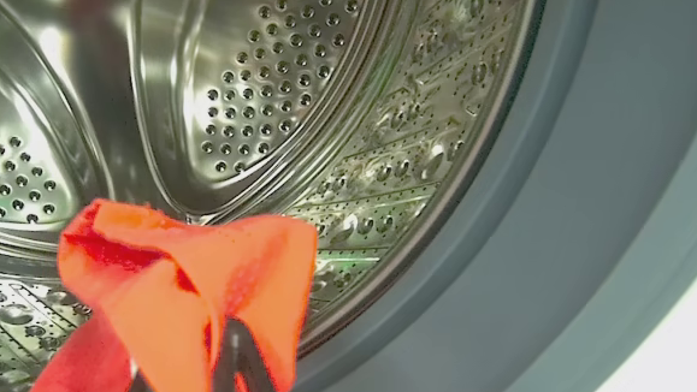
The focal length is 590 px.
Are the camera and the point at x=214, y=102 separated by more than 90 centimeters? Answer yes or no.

No

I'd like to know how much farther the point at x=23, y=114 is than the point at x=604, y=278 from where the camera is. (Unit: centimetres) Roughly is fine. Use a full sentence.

Taking the point at x=604, y=278 as the reference, the point at x=23, y=114 is farther away by 25 centimeters.

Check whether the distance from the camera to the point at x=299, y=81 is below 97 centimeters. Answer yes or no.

Yes

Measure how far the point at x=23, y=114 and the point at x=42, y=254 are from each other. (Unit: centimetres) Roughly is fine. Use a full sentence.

The Euclidean distance from the point at x=23, y=114 to the point at x=42, y=254 measures 11 centimeters.

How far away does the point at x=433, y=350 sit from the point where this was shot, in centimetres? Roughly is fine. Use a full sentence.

Relative to the camera, the point at x=433, y=350 sits at a depth of 17 centimeters.

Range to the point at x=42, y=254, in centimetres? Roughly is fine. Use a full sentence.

The depth of the point at x=42, y=254 is 43 centimeters.

